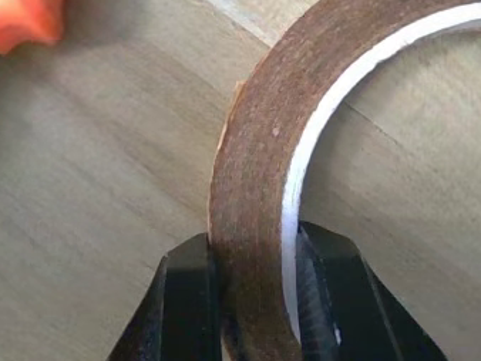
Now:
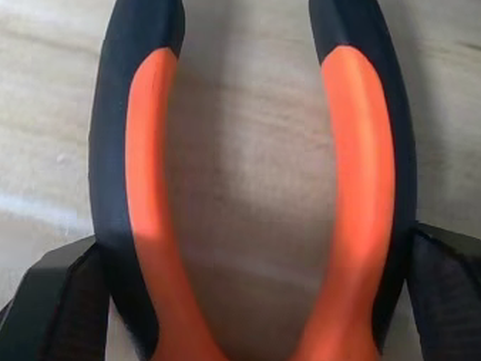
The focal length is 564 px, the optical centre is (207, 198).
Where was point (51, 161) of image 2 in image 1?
out of view
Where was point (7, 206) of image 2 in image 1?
out of view
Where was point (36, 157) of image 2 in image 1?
out of view
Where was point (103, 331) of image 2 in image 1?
on the gripper
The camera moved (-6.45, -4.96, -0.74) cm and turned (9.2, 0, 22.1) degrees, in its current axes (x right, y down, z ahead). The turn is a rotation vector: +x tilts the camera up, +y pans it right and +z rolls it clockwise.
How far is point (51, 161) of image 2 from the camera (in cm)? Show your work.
Match in image 1: out of view, so can't triangulate
Depth ≈ 11.3 cm
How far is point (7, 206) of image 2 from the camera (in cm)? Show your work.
Match in image 1: out of view, so can't triangulate
Depth ≈ 11.1 cm
